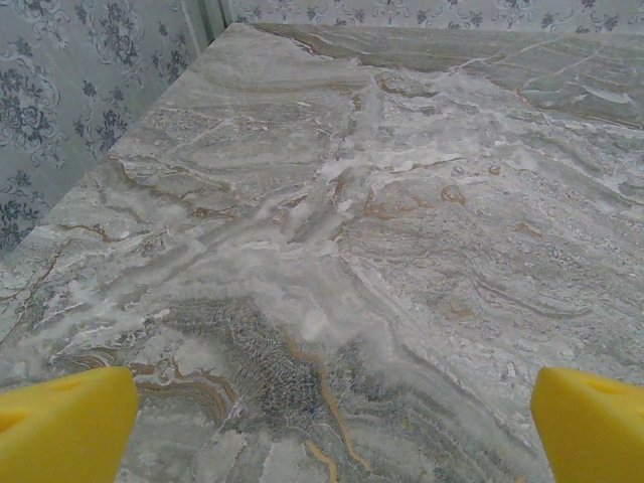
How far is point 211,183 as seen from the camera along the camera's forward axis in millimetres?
245

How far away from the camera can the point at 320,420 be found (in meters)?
0.151

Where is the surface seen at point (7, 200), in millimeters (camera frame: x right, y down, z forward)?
(-220, -28, 268)

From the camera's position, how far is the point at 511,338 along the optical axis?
166mm

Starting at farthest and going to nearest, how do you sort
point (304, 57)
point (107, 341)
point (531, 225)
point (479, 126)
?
point (304, 57)
point (479, 126)
point (531, 225)
point (107, 341)

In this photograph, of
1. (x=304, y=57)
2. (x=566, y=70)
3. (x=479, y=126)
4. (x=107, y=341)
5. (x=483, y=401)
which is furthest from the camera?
(x=304, y=57)

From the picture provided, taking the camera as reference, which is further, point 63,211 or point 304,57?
point 304,57

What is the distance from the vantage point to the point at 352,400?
6.09 inches

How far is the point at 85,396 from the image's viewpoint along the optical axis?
0.078 m

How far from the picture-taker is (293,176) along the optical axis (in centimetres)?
24.4

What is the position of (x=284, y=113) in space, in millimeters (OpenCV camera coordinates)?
(-31, -95, 291)

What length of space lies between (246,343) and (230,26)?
0.359 metres

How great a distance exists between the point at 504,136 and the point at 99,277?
0.254 m

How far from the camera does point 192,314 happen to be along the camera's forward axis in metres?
0.185

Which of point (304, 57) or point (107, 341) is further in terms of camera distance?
point (304, 57)

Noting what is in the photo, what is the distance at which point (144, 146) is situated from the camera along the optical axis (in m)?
0.277

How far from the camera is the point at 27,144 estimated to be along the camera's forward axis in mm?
276

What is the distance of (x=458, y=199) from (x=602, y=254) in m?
0.074

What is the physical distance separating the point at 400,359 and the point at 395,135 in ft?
0.513

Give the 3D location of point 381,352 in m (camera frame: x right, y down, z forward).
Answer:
(0.023, 0.047, 0.166)

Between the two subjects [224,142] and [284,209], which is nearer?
[284,209]

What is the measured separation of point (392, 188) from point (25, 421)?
0.644 ft

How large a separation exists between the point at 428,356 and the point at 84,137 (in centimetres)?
31.6
